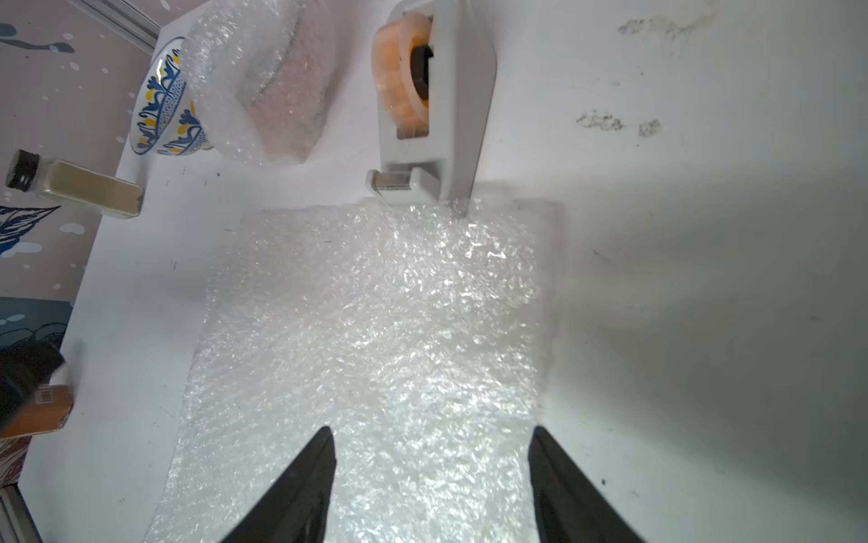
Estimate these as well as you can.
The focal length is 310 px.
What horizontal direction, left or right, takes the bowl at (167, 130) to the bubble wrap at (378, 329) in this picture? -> right
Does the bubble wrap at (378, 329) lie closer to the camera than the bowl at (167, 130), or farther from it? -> closer
